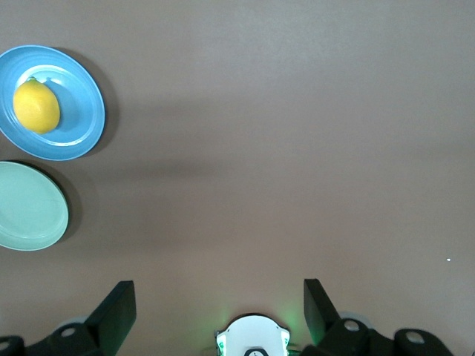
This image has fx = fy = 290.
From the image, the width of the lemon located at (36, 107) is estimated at 6.7 cm.
